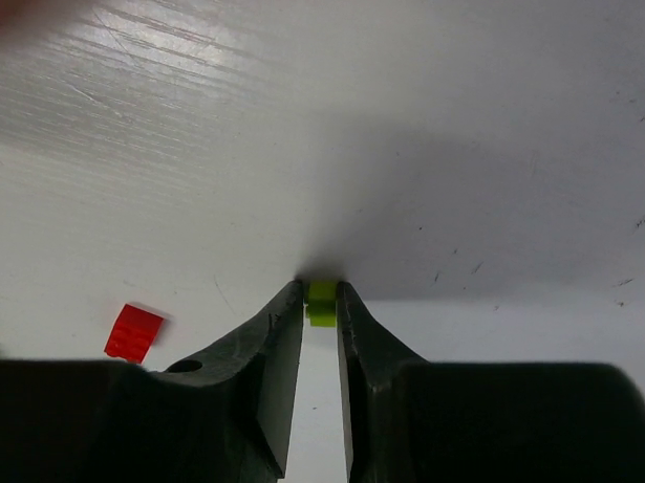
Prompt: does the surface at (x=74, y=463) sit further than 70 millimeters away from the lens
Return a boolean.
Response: False

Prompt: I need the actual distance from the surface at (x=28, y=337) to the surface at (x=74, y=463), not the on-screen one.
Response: The distance from the surface at (x=28, y=337) to the surface at (x=74, y=463) is 193 millimeters.

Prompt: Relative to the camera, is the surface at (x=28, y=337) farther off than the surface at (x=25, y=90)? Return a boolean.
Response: True

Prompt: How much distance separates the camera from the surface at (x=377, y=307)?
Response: The surface at (x=377, y=307) has a depth from the camera of 154 millimeters.

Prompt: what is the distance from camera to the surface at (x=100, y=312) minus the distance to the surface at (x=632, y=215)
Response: The depth gap between the surface at (x=632, y=215) and the farther surface at (x=100, y=312) is 49 millimeters.

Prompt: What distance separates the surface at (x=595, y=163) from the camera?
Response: From the viewpoint of this photo, the surface at (x=595, y=163) is 110 millimeters away.

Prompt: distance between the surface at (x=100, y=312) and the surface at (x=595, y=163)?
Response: Measured point to point, the surface at (x=100, y=312) and the surface at (x=595, y=163) are 182 millimeters apart.

